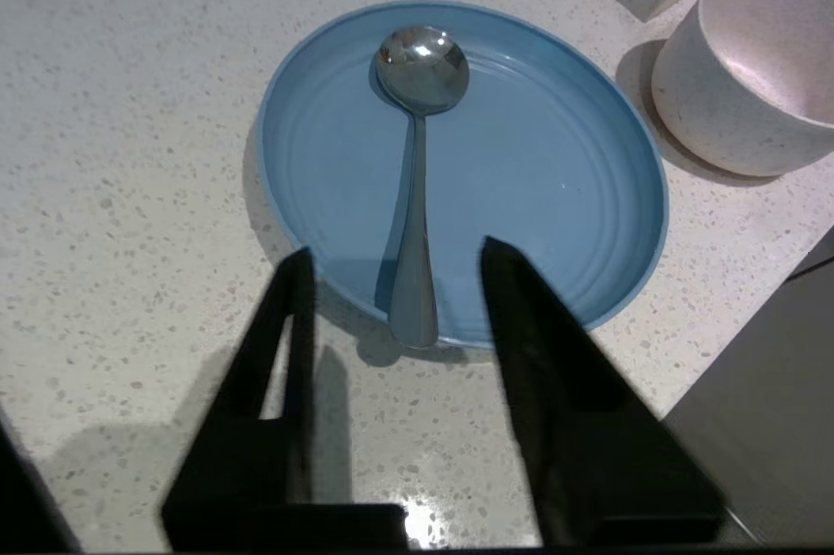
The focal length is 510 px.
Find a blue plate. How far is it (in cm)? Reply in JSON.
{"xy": [558, 196], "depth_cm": 26.4}
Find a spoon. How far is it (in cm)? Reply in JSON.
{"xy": [417, 180], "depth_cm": 25.6}
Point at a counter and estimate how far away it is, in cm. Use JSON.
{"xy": [83, 196], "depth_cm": 24.1}
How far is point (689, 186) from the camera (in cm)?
28.5
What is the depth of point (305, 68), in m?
0.26
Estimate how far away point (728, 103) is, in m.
0.25
